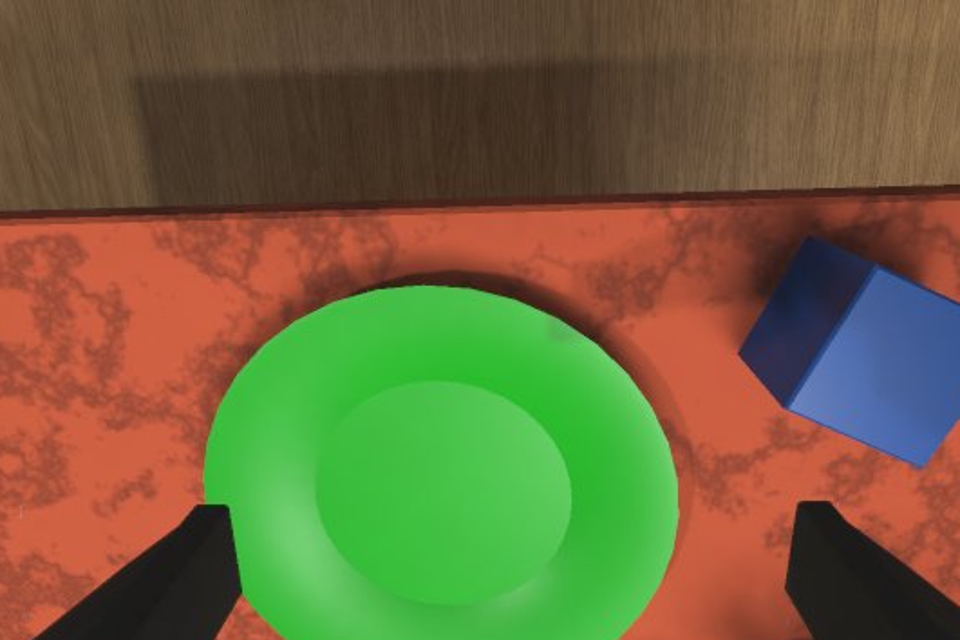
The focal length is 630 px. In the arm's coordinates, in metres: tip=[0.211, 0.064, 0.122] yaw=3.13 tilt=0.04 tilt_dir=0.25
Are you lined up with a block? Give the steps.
Block: pixel (872, 351)
Where the gripper would land: (525, 347)
Error right in the picture ≈ 0.095 m
Error up in the picture ≈ 0.012 m
Picture right, in the arm's axes = (cos(yaw), sin(yaw)) = (cos(3.13), sin(3.13)) = (-1.000, 0.012)
Picture up, in the arm's axes = (-sin(yaw), cos(yaw)) = (-0.012, -1.000)
Move = error right × picture right + error up × picture up = 0.095 × (-1.000, 0.012) + 0.012 × (-0.012, -1.000) = (-0.095, -0.011) m
New position = tip + move = (0.211, 0.064) + (-0.095, -0.011) = (0.116, 0.053) m
Length of the move = √((-0.095)² + (-0.011)²) = 0.096 m
Lined up (within 0.02 m)? 0.096 ≥ 0.02, so no
